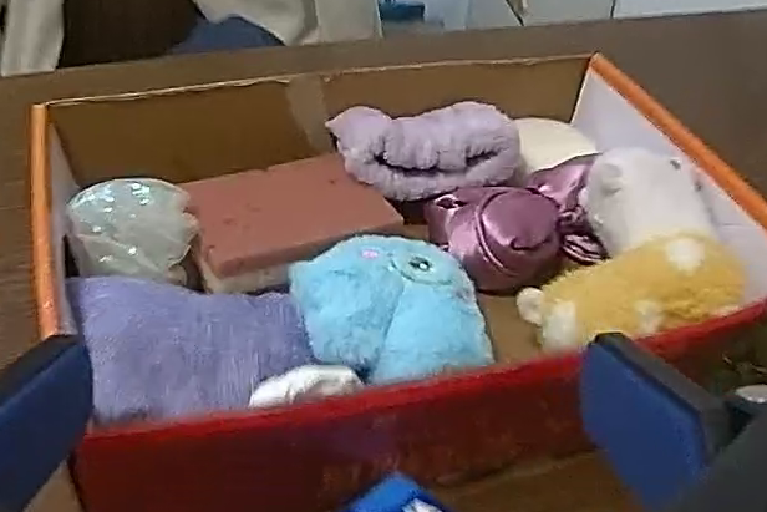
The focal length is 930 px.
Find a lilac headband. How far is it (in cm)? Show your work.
Location: (431, 143)
Edges: (342, 157), (521, 147)
Span in pixels = sqrt((521 - 342)^2 + (157 - 147)^2) = 179 px
Real span ≈ 9.7 cm
Distance = focal length * real span / span in pixels = 930 * 9.7 / 179 = 50.4 cm
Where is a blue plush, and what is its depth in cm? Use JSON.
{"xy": [387, 305], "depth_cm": 38.9}
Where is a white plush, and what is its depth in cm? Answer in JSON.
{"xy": [650, 197], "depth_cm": 41.9}
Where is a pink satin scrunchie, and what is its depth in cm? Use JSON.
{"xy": [498, 234], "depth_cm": 43.5}
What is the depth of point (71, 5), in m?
1.093
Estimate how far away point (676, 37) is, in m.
0.752
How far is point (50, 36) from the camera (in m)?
1.068
